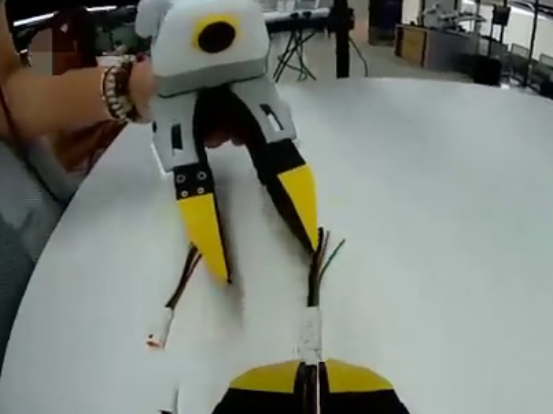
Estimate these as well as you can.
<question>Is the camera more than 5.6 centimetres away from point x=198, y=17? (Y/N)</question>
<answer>Y</answer>
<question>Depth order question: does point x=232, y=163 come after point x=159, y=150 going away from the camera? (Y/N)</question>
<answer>Y</answer>
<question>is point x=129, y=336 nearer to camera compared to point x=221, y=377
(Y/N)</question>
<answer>N</answer>
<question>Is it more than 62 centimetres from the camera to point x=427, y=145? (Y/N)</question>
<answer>N</answer>
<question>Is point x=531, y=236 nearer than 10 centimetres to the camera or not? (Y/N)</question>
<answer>N</answer>
